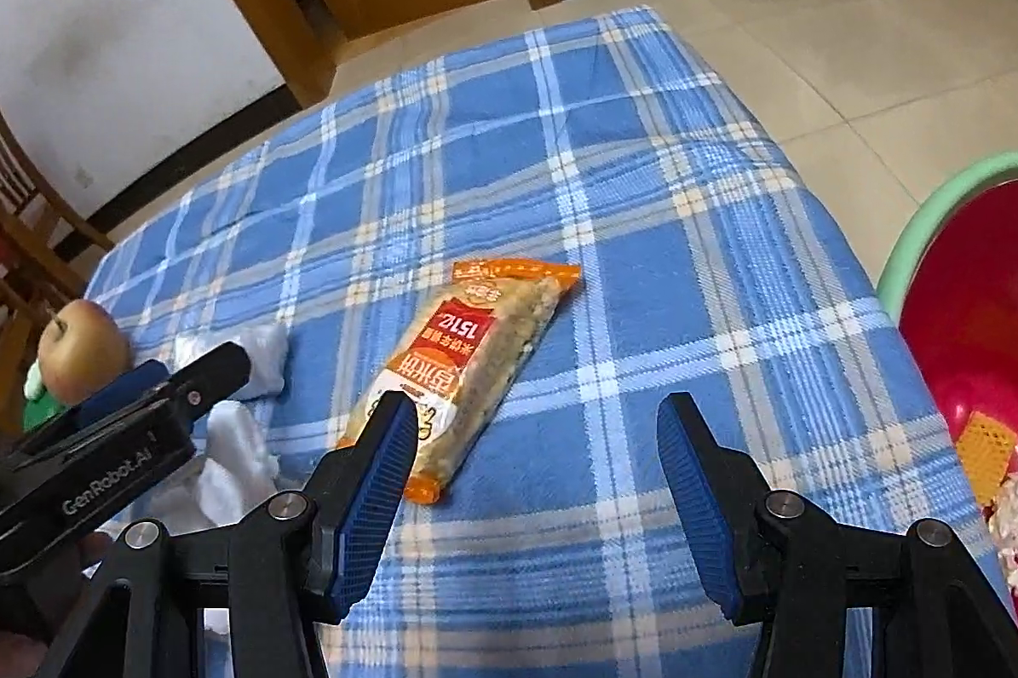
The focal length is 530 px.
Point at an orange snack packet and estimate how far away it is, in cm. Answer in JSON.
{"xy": [475, 331], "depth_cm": 17.4}
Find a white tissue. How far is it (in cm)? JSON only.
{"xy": [267, 343], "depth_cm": 20.9}
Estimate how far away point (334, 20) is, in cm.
199.3
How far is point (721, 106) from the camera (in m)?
0.236
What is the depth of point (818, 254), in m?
0.174
